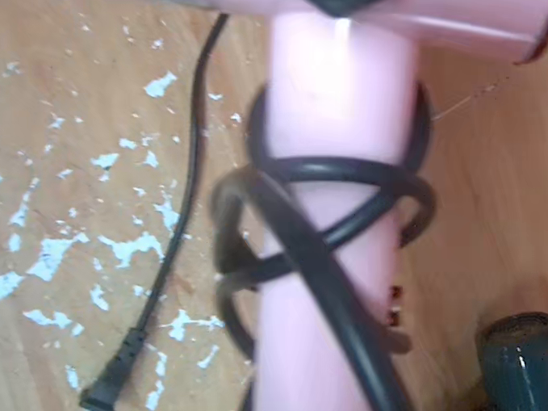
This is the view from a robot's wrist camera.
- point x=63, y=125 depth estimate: 36.9 cm.
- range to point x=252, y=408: 16.2 cm.
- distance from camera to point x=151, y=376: 37.7 cm.
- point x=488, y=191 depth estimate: 45.3 cm.
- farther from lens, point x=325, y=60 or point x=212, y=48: Point x=212, y=48.
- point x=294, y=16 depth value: 11.7 cm.
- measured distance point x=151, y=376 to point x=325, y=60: 29.7 cm.
